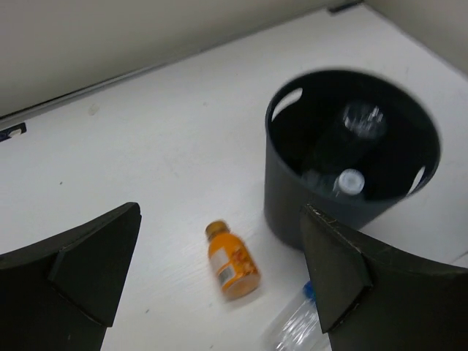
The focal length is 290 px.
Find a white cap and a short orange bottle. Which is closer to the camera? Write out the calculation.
White cap: pixel (349, 182), depth: about 33.4 cm
Short orange bottle: pixel (232, 265), depth: about 41.7 cm
Compare the depths: 33.4 < 41.7
Answer: white cap
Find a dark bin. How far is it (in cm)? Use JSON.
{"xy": [408, 150], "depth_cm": 35.1}
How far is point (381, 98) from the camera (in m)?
0.367
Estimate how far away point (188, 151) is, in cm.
60.5
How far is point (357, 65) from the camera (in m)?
0.711
